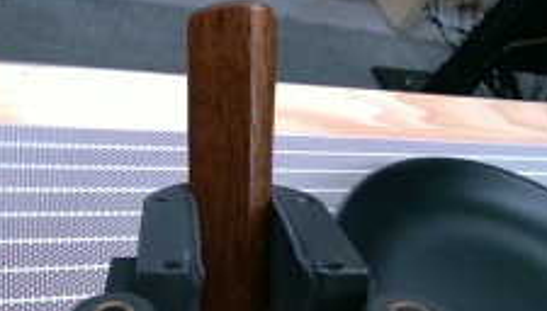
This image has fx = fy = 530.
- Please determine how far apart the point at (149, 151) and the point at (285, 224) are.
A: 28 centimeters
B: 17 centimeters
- B
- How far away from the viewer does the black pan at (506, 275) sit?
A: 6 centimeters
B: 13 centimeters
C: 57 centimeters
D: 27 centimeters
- D
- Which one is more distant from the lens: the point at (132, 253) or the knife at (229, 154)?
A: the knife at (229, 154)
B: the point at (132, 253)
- B
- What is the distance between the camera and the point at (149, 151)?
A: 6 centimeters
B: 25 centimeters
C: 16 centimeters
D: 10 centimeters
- B
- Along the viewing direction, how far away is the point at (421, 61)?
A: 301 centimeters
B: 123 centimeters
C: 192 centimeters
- C
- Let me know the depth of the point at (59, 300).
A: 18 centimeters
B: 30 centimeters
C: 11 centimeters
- A
